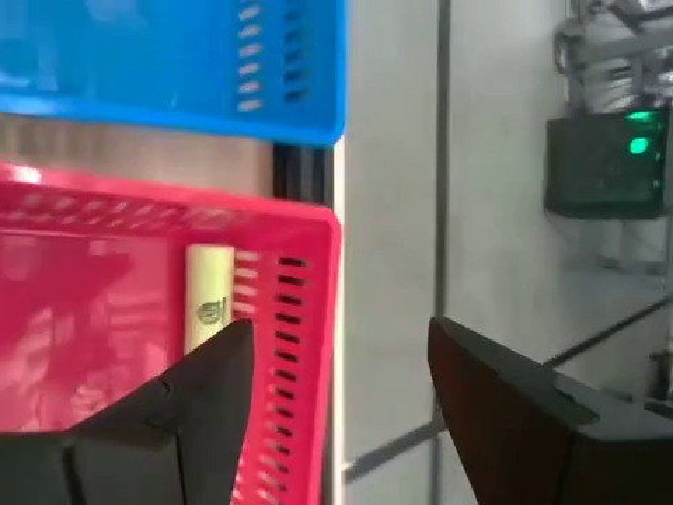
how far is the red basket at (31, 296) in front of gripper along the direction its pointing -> 1.5 in more.
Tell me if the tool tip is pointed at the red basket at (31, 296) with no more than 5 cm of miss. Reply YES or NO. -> NO
